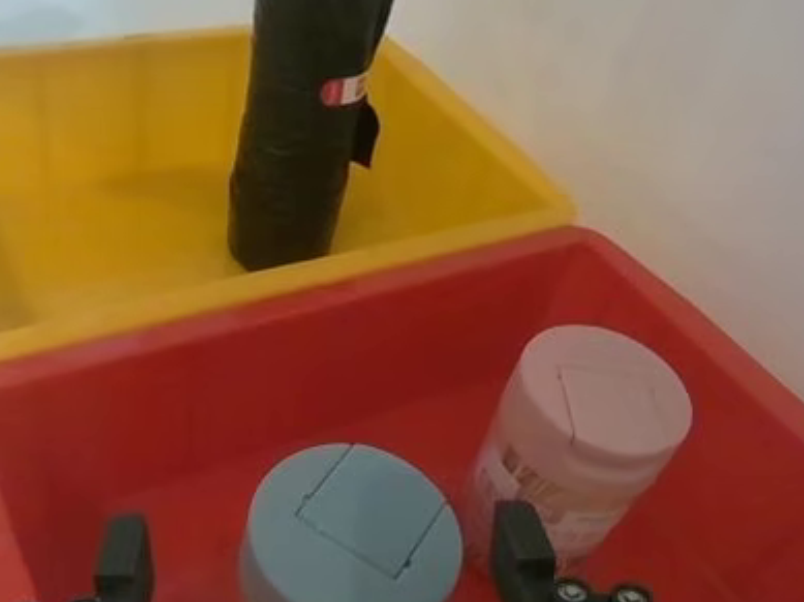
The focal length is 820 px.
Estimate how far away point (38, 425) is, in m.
0.23
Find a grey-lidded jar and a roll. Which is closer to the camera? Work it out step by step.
Grey-lidded jar: pixel (354, 547), depth ≈ 18.0 cm
Roll: pixel (311, 61), depth ≈ 29.5 cm
Depths: 18.0 < 29.5
Closer to the camera: grey-lidded jar
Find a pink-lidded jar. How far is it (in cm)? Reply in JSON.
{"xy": [581, 433], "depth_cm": 21.4}
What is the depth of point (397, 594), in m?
0.17
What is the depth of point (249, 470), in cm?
28.8
